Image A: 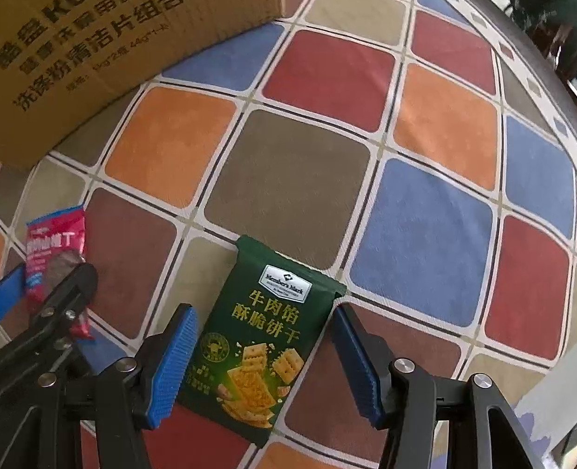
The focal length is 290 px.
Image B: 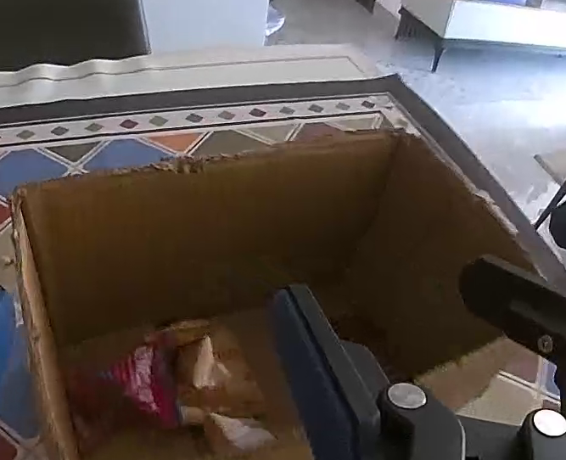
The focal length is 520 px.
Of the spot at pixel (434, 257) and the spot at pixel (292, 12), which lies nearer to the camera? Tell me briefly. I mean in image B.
The nearer one is the spot at pixel (434, 257).
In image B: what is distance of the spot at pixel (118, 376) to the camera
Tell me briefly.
Maybe 28 centimetres.
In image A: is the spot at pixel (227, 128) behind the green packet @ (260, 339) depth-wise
Yes
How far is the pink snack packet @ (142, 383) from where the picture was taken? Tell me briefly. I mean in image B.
Looks like 28 centimetres.
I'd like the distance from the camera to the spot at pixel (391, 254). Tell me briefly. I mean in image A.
Around 13 centimetres.
